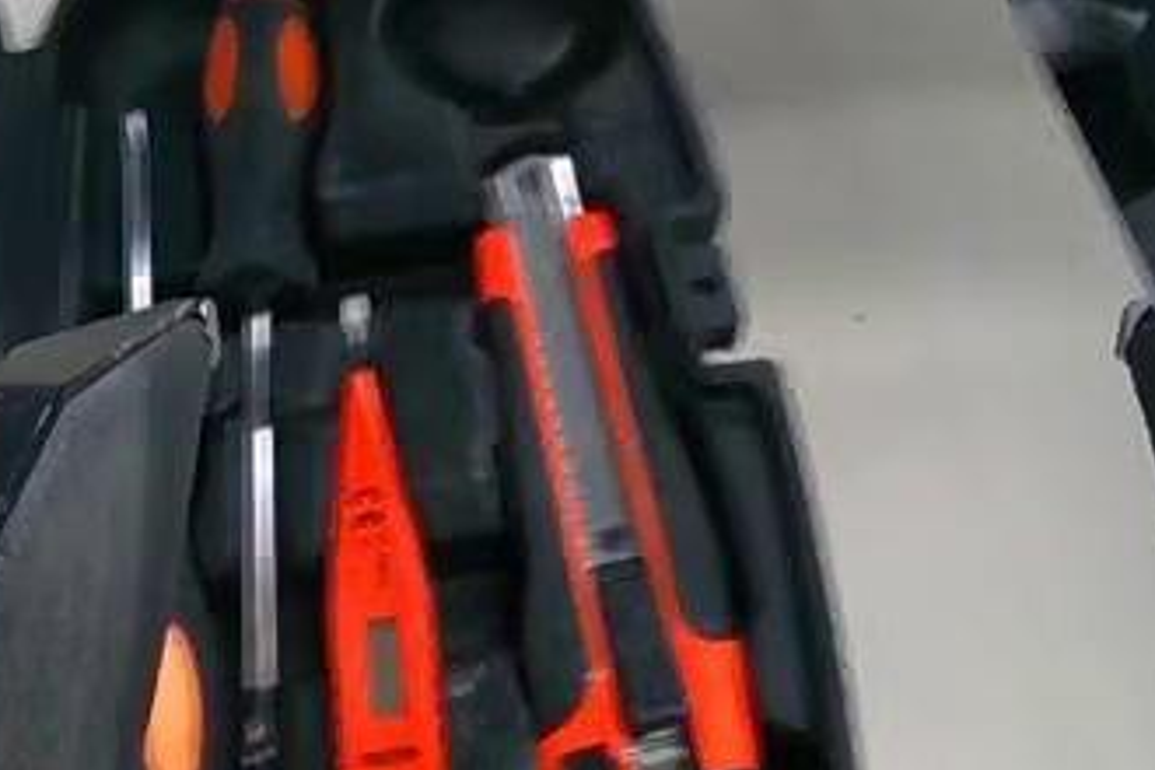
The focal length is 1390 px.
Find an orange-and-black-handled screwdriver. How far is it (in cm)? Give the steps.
Location: (379, 610)
Endpoints: (326, 634), (438, 626)
Apparent size = √((438 - 326)² + (634 - 626)²) = 112 px
Actual size ≈ 1.9 cm
Depth = focal length × actual size / apparent size = 1390 × 1.9 / 112 = 23.6 cm
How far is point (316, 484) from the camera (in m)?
0.254
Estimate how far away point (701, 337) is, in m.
0.266
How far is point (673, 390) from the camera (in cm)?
26.3
